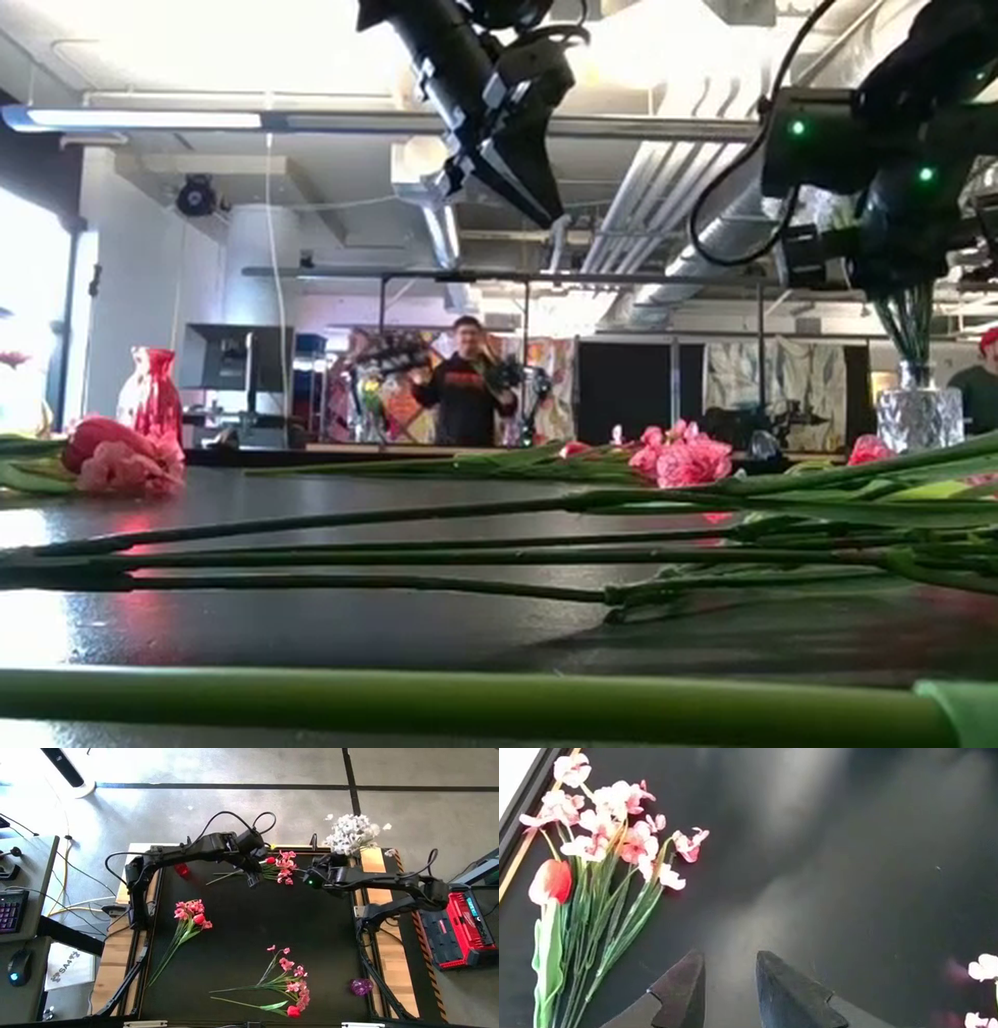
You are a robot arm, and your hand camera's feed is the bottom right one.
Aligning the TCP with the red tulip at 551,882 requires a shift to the left.
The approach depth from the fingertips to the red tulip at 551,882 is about 18 centimetres.
